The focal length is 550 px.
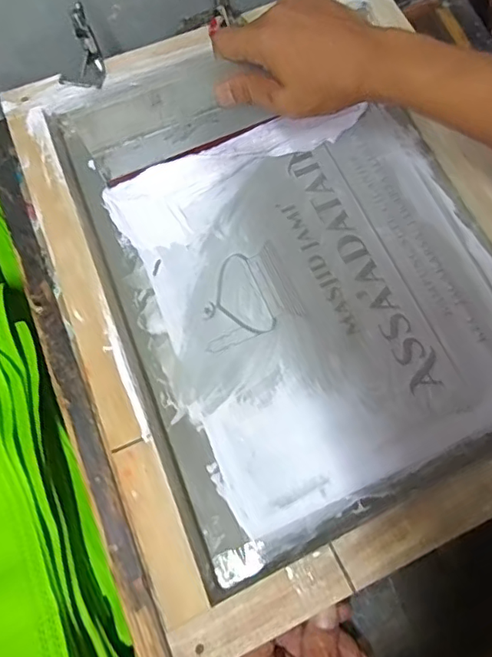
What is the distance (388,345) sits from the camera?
1.388ft

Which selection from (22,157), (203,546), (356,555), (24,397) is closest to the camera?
(356,555)

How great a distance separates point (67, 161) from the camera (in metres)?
0.481

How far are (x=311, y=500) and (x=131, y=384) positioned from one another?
0.148 m

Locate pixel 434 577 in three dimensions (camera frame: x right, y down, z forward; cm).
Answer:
(17.3, 22.5, 51.9)

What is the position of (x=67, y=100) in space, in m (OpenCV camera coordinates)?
(-0.152, -0.195, 0.467)

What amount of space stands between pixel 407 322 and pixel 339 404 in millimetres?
83

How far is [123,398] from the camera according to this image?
0.394 metres

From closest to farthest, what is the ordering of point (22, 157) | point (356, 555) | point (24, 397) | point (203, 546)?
point (356, 555) < point (203, 546) < point (22, 157) < point (24, 397)

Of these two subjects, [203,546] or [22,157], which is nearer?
[203,546]

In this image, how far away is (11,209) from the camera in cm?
49.9

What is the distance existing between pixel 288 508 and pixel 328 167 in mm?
279

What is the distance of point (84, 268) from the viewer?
1.381 feet

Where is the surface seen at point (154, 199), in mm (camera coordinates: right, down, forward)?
(-78, -111, 469)

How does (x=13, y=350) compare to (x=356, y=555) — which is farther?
(x=13, y=350)

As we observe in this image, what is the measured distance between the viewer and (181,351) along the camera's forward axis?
43.6cm

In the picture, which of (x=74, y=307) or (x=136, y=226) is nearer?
(x=74, y=307)

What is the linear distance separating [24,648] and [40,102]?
42.2cm

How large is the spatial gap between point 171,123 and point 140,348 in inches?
6.99

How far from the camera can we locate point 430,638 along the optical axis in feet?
1.648

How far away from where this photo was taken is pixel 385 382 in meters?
0.415

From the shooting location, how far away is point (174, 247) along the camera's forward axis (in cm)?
46.2

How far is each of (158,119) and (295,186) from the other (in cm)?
12.9
